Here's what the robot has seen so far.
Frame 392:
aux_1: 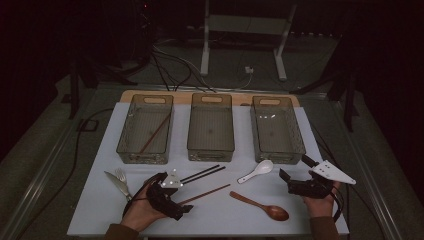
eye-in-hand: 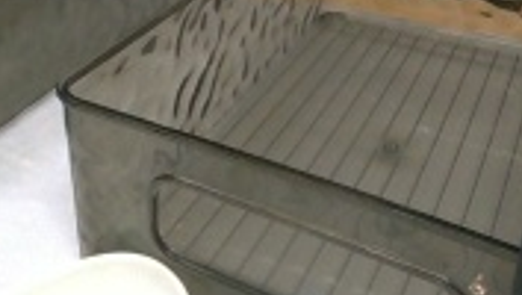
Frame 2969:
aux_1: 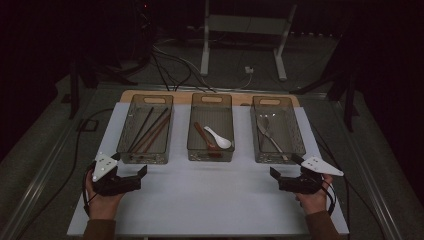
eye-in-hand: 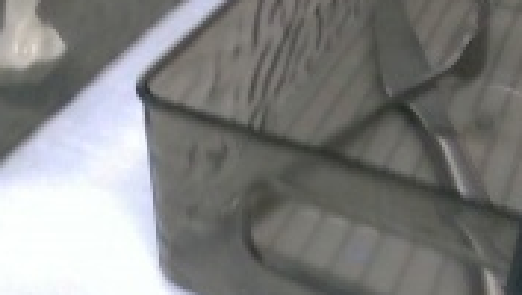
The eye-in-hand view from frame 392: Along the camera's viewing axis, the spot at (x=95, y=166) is 7 in out.
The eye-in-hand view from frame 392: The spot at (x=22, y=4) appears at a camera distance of 11 in.
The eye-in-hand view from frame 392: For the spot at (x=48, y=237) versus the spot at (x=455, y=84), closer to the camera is the spot at (x=48, y=237).
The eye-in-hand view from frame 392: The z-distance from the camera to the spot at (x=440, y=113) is 13 in.
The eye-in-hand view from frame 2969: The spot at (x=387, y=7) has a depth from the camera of 14 in.
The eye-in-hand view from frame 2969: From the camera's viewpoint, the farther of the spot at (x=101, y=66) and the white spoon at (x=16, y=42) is the spot at (x=101, y=66).
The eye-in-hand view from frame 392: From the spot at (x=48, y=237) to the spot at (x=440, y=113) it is 8 in.
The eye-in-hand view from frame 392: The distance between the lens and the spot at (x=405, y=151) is 12 in.
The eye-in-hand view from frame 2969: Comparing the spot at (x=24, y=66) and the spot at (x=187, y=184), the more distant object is the spot at (x=24, y=66).
